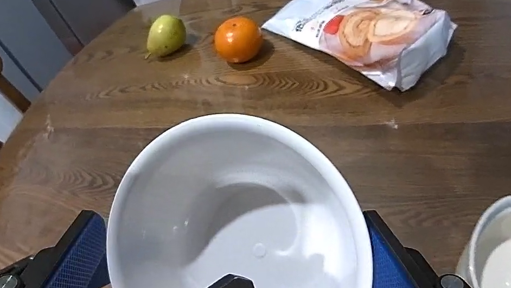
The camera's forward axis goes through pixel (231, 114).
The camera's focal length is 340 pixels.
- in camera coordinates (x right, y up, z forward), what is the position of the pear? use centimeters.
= (-8.9, 12.2, 46.2)
